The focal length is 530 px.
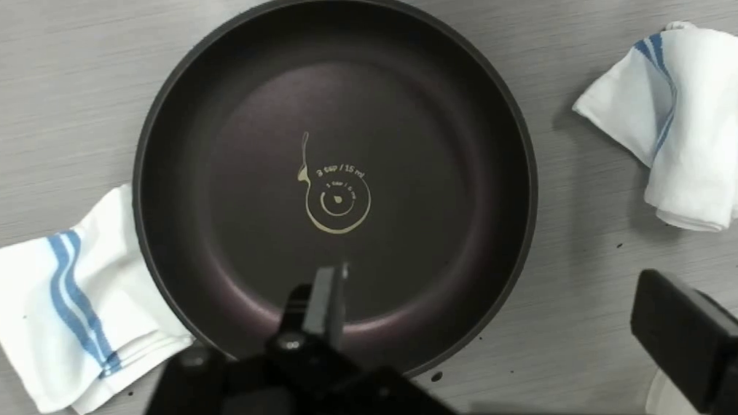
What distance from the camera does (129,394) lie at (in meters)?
0.501

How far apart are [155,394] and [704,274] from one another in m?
0.534

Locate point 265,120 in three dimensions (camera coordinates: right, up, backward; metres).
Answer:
(-0.088, 0.074, -0.463)

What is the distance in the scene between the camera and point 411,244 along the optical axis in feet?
1.574

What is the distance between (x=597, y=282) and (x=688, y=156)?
14.1 centimetres

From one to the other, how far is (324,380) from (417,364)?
0.355 metres

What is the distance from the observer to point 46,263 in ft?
1.552

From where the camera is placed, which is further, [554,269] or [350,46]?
[554,269]

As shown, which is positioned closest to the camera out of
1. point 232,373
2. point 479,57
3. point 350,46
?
point 232,373

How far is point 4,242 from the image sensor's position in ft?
1.586

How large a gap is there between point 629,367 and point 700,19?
0.324 m

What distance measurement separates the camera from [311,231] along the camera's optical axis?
0.477 meters

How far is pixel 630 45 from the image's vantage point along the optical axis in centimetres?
46.3

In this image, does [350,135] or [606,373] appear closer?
[350,135]

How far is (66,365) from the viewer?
46.7 cm

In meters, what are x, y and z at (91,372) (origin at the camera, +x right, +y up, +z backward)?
(-0.243, -0.145, -0.471)

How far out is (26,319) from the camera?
0.470 m

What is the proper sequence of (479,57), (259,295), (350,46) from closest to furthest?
(479,57) < (350,46) < (259,295)

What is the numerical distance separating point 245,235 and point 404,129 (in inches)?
6.64

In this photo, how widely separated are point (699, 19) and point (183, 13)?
440 mm

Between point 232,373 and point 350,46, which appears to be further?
point 350,46

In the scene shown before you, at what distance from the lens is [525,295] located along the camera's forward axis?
493 millimetres

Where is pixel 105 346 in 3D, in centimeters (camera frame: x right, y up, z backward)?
(-23.0, -12.2, -47.0)
